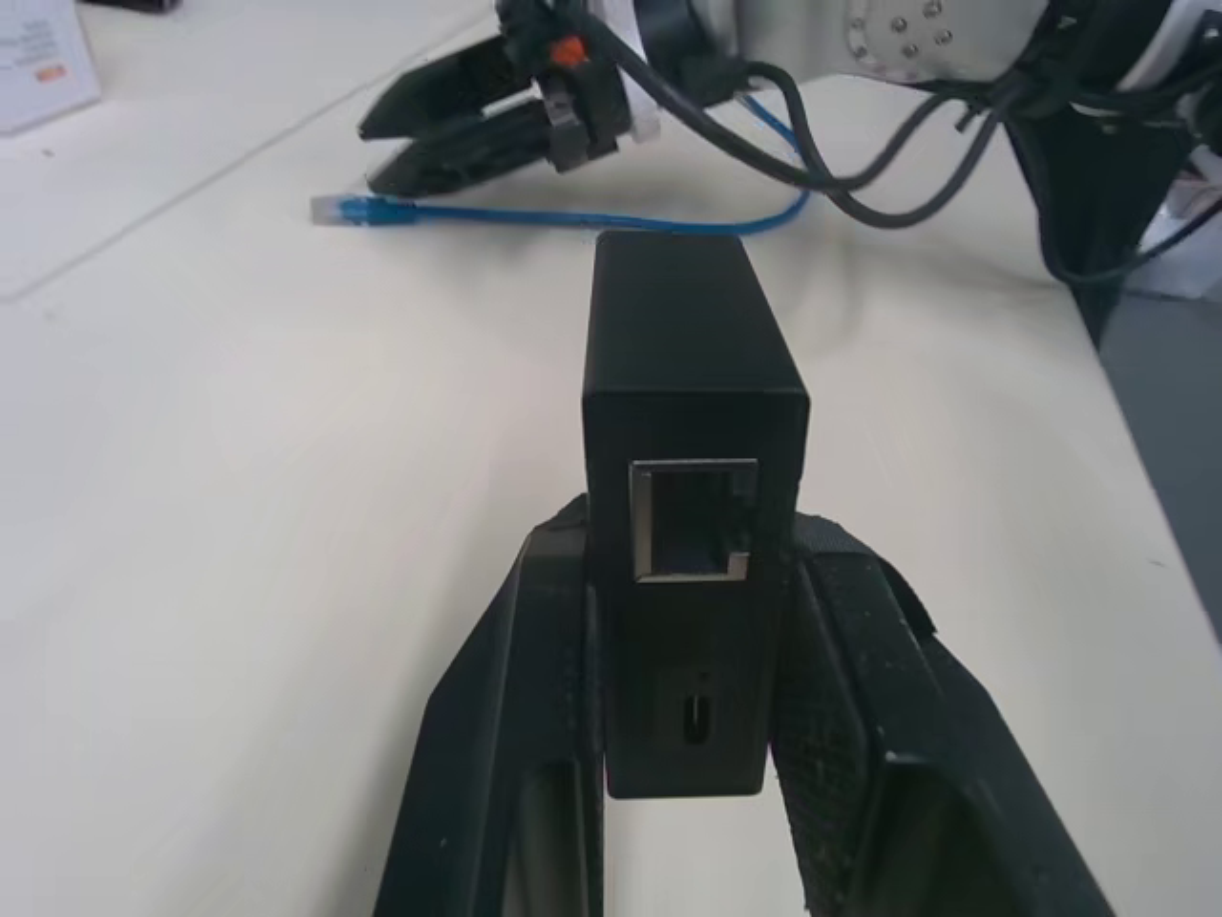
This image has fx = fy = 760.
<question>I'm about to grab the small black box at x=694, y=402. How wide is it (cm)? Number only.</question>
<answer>1.9</answer>
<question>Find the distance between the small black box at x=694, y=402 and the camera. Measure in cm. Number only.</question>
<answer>6.7</answer>
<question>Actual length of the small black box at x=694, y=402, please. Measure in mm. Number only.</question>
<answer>71</answer>
